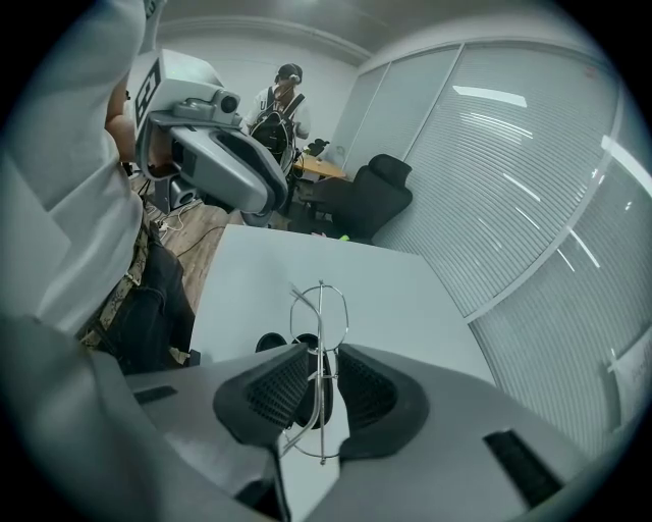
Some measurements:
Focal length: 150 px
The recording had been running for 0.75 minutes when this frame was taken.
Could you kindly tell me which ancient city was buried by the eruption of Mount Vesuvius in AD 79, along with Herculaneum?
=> The Roman city of Pompeii was buried by that eruption.
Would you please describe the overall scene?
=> A wide, round view shows an indoor room with a white table, a thin metal wire object and dark gripper fingers in the foreground. Someone in a white top is partly visible on the left next to a grey and white device, and another person wearing a cap and a backpack stands further back. A black chair sits beyond the table, and glass panels with blinds line the right side.
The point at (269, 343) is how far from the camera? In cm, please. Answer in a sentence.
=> I'd estimate 25.2 cm.
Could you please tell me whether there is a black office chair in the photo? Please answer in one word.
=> Yes
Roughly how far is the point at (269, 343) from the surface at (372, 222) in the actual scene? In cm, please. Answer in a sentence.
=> They're about 99.1 cm apart.
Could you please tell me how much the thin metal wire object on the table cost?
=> I can't tell what it cost from the photo.
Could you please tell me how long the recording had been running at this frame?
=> 0.75 minutes
